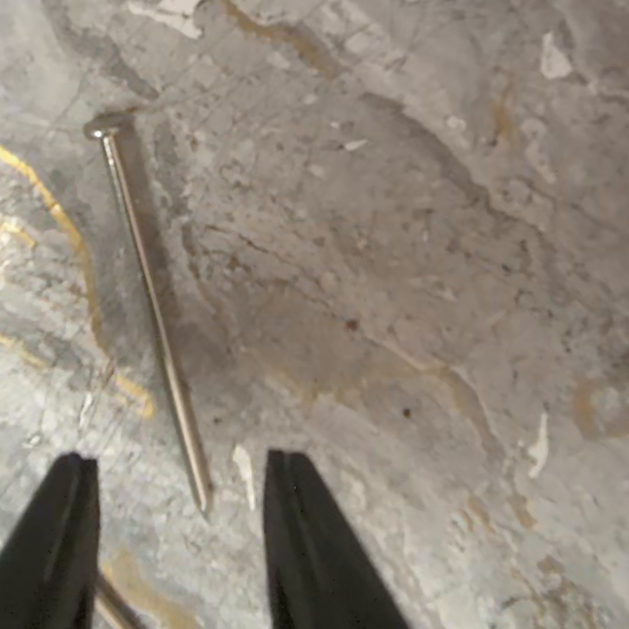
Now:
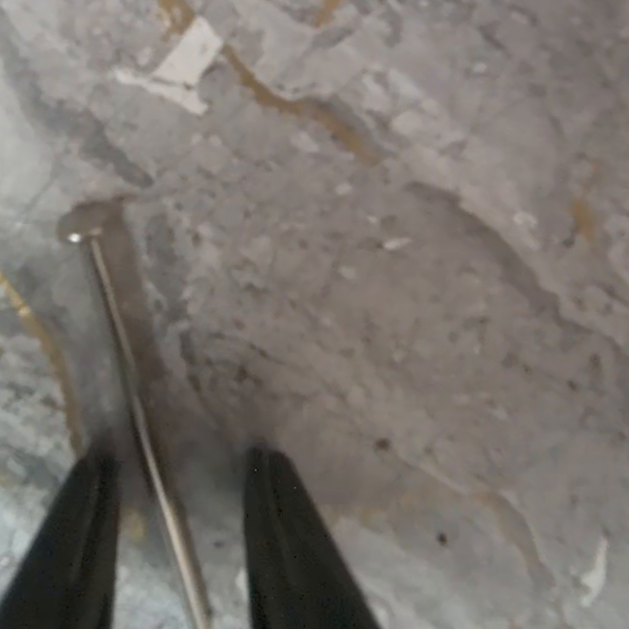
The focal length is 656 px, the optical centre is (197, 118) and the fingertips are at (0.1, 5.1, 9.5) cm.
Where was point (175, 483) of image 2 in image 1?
[180, 362]
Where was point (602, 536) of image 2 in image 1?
[542, 409]
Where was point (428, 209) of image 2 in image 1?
[379, 115]
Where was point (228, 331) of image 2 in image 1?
[221, 223]
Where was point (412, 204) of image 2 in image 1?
[365, 111]
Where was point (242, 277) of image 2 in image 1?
[232, 176]
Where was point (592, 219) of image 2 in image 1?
[510, 122]
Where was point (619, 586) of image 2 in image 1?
[561, 457]
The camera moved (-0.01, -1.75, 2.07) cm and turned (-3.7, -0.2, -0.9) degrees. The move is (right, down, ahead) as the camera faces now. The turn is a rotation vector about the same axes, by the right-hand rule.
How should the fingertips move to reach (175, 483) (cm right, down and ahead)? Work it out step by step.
In image 1: (180, 362)
Lens distortion: small
Corrected for the turn = (180, 362) rotated by (3.7, 0.2, 0.9) degrees = (179, 315)
Parallax in y = 315 - 483 = -168 px
Pixels from centre = 315 - 118 = 197 px
Depth = (focal length * move down - pixels from centre * move ahead) / parallax = (656 * (-1.75) - 197 * 2.07) / (-168) = (-1148 - 407.79) / (-168) = -1555.79 / (-168) = 9.3 cm
Right of the camera: about -0.3 cm
Down from the camera: about 4.8 cm
From the fingertips = (right, down, depth) - fingertips = (-0.3, 4.8, 9.3) - (0.1, 5.1, 9.5) = (-0.4, -0.3, -0.2) cm
Between the fingers? yes
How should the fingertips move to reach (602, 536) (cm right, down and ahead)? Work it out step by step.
In image 1: (542, 409)
Lens distortion: small
Corrected for the turn = (542, 409) rotated by (3.7, 0.2, 0.9) degrees = (532, 365)
Parallax in y = 365 - 536 = -171 px
Pixels from centre = 365 - 118 = 247 px
Depth = (focal length * move down - pixels from centre * move ahead) / parallax = (656 * (-1.75) - 247 * 2.07) / (-171) = (-1148 - 511.29) / (-171) = -1659.29 / (-171) = 9.7 cm
Right of the camera: about 6.0 cm
Down from the camera: about 5.8 cm
From the fingertips = (right, down, depth) - fingertips = (6.0, 5.8, 9.7) - (0.1, 5.1, 9.5) = (5.9, 0.7, 0.2) cm
Between the fingers? no
